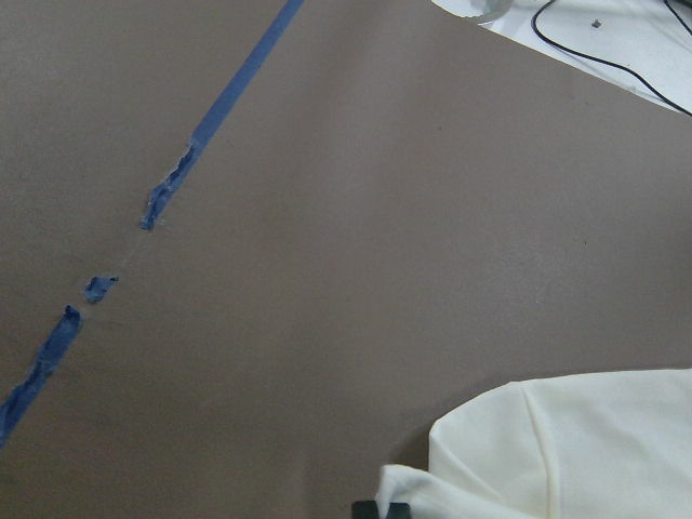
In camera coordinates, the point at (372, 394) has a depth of 23 cm.
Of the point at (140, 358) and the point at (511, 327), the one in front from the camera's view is the point at (140, 358).
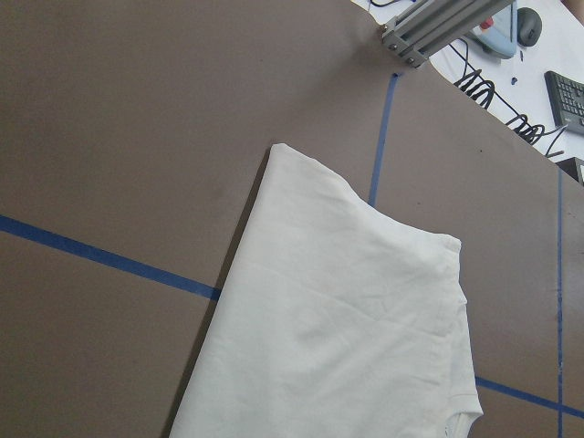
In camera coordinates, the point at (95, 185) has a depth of 33 cm.
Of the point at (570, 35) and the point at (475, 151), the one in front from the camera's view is the point at (475, 151).
